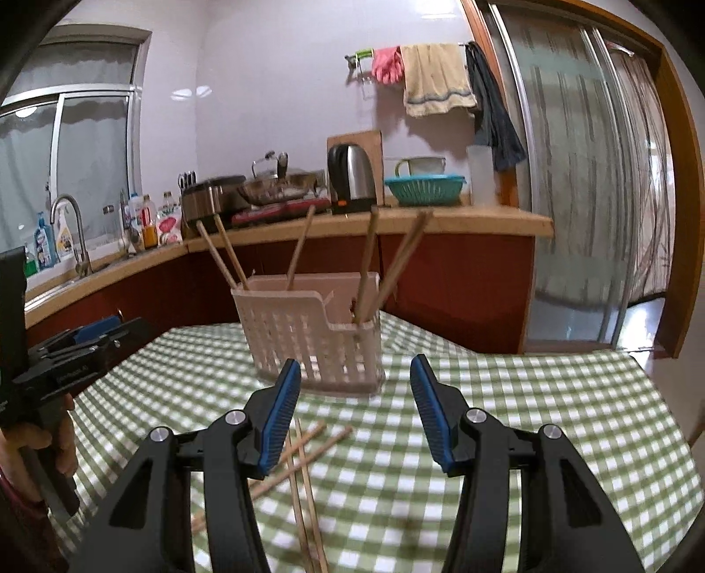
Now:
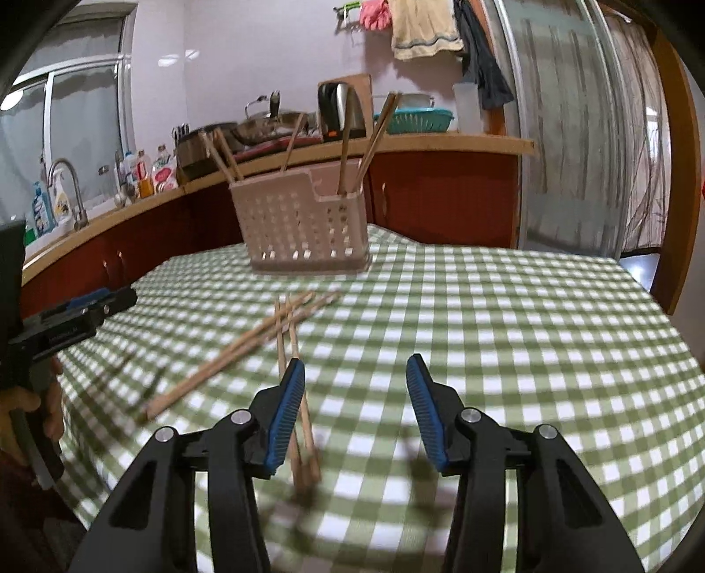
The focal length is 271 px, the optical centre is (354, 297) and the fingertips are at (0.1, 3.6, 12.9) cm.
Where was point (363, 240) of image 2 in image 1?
[377, 366]
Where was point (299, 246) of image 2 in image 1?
[308, 367]
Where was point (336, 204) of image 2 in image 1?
[350, 333]
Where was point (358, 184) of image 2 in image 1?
[376, 308]
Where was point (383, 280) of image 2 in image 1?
[397, 409]
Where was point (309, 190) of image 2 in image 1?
[321, 315]
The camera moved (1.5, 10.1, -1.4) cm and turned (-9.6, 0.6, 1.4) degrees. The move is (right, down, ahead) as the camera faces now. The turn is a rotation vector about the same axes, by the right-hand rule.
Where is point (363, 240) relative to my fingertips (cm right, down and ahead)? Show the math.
Match in image 1: (377, 366)
Lens distortion: small
Without the rotation = (377, 366) rotated by (9.6, -0.6, -1.4) degrees = (375, 319)
Parallax in y = 319 − 240 = 79 px
Pixels from centre = 319 − 297 = 22 px
Depth = (focal length × move down − pixels from centre × move ahead) ÷ parallax = (271 × 10.1 − 22 × (-1.4)) ÷ 79 = (2737.1 − (-30.8)) ÷ 79 = 2767.9 ÷ 79 = 35.0 cm
Right of the camera = (x − centre x) × depth ÷ focal length = (363 − 354) × 35.0 ÷ 271 = 1.2 cm
Down from the camera = (y − centre y) × depth ÷ focal length = (240 − 297) × 35.0 ÷ 271 = -7.4 cm
From the fingertips = (right, down, depth) − fingertips = (1.2, -7.4, 35.0) − (0.1, 3.6, 12.9) = (1.1, -11.0, 22.1) cm
Is that point where the fingertips would close? no
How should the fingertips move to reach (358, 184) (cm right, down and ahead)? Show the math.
Match in image 1: (376, 308)
Lens distortion: too large to triangulate
Depth by eye ≈ 30.6 cm
Right of the camera ≈ 0.5 cm
Down from the camera ≈ -13.6 cm
From the fingertips = (right, down, depth) − fingertips = (0.5, -13.6, 30.6) − (0.1, 3.6, 12.9) = (0.4, -17.2, 17.7) cm
Is that point where the fingertips would close? no
